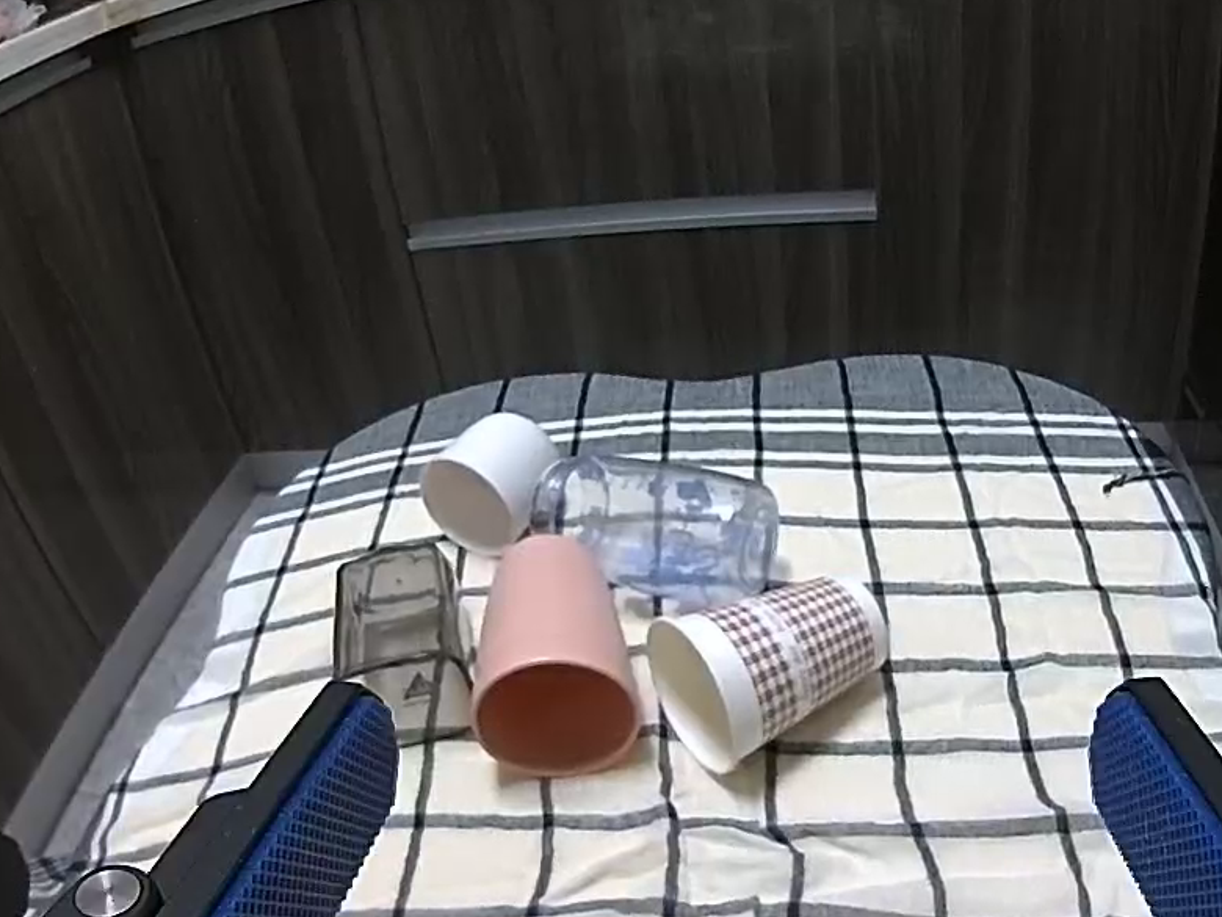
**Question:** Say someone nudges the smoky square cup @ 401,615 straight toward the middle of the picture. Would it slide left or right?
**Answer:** right

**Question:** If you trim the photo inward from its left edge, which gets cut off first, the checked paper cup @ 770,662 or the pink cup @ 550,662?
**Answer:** the pink cup

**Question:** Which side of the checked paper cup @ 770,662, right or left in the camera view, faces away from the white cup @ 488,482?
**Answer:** right

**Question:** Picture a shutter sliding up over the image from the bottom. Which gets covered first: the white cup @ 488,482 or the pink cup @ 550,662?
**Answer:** the pink cup

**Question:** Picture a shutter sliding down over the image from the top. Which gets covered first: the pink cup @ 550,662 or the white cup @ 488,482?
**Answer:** the white cup

